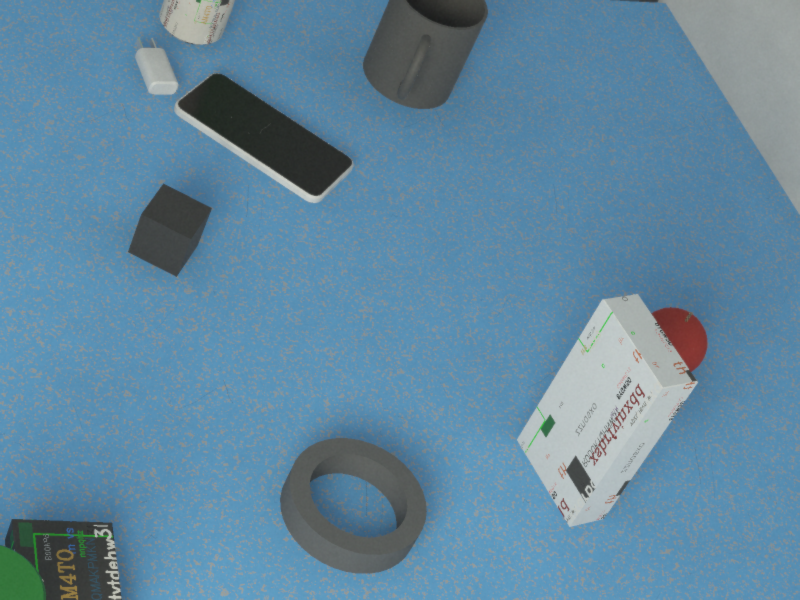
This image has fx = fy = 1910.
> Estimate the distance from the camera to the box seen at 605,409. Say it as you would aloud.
One hundred forty-three centimetres
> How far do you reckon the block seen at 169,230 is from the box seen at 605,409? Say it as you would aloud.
Thirty-seven centimetres
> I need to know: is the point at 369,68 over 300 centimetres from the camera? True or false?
False
